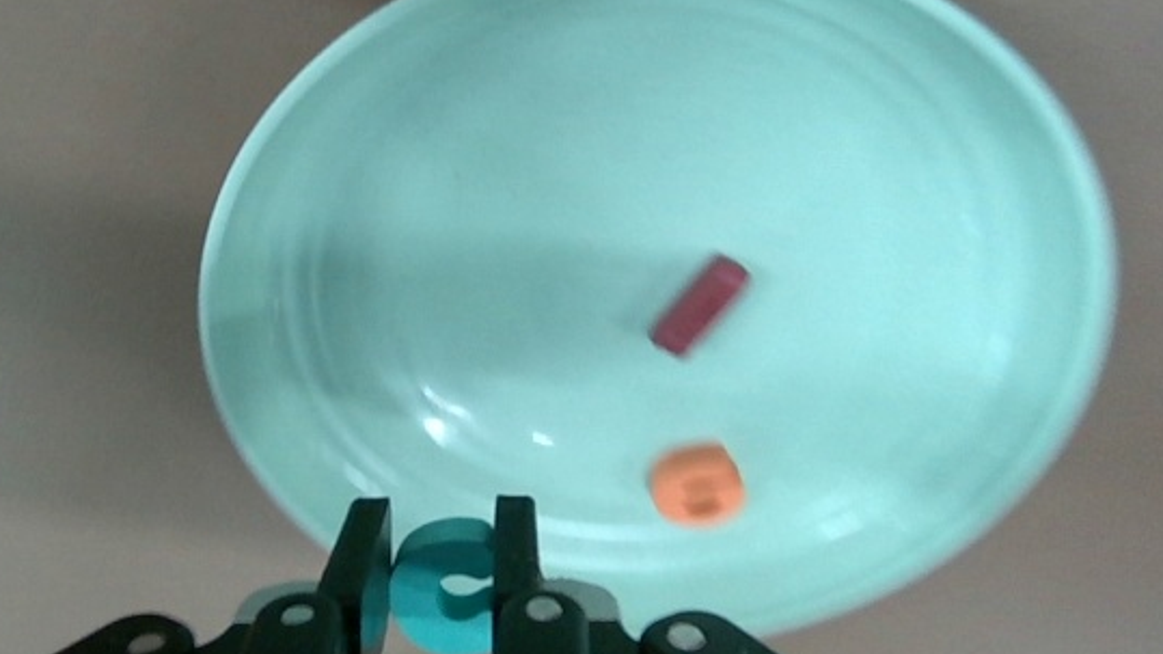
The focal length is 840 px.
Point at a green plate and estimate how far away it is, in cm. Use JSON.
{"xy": [551, 180], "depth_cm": 18.8}
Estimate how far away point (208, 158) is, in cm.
19.7
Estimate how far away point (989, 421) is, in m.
0.198
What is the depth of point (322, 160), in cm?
18.0
